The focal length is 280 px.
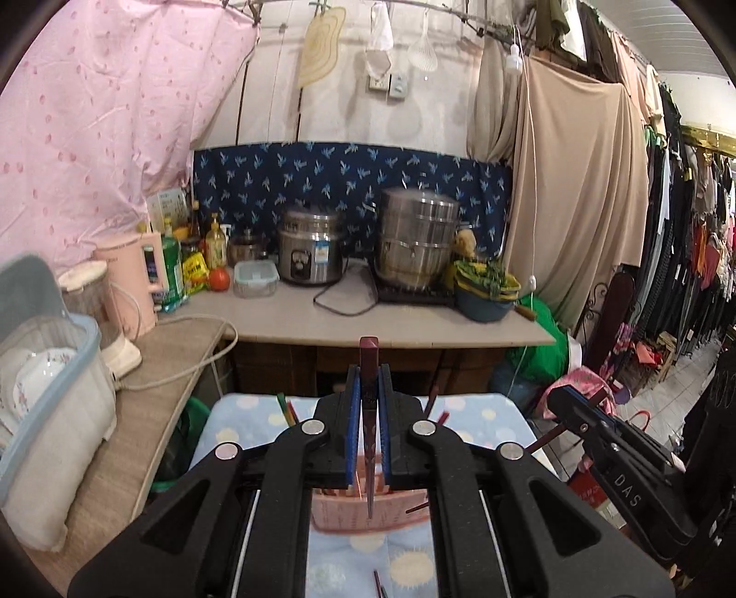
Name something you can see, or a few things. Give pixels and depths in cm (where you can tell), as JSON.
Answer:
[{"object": "pink holder", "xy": [342, 512], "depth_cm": 26.9}, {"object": "dark red chopstick", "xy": [368, 442]}]

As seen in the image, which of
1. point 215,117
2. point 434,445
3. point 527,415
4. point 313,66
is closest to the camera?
point 434,445

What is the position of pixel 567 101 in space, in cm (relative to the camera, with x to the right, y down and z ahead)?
(92.9, -92.2, 82.7)

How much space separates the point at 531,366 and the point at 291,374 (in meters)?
0.92

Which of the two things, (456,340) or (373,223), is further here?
(373,223)

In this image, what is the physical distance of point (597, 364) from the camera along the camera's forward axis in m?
1.11

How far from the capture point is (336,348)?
848 mm

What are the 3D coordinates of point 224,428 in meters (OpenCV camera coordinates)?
(-0.282, 0.254, 0.460)

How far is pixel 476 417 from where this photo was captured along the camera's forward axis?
552mm

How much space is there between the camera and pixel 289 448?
65mm

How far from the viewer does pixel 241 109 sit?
0.99m

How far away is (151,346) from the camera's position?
1.724ft

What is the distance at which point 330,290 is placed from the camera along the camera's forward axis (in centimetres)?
98.7

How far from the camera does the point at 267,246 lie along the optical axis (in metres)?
1.15

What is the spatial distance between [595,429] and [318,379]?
102.2 centimetres

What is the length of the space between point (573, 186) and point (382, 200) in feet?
3.08

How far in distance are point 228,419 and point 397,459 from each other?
54.5 centimetres

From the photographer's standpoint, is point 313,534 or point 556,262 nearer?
point 313,534
